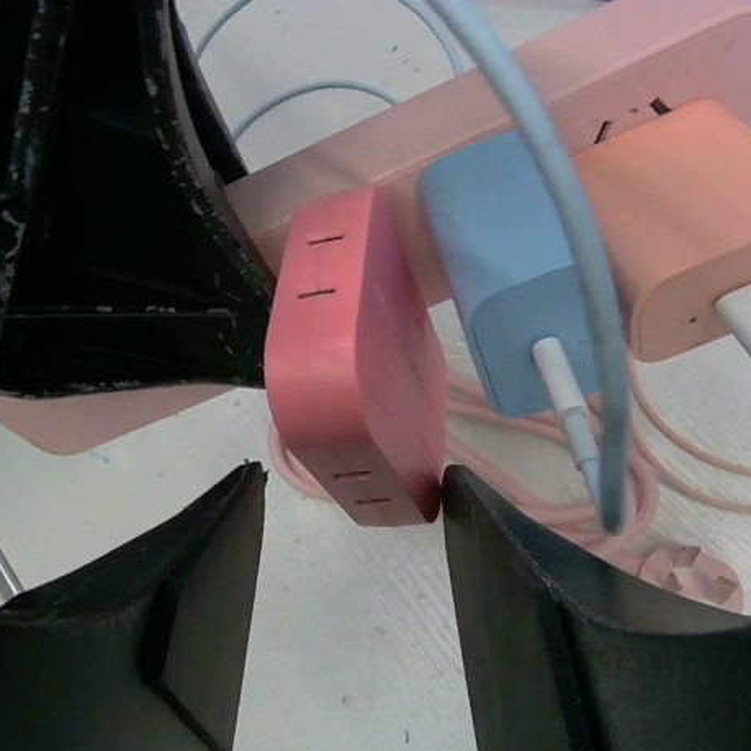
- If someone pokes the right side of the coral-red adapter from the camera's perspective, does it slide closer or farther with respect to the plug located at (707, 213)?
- farther
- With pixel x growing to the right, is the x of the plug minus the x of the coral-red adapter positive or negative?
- positive
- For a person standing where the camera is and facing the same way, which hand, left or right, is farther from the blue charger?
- left
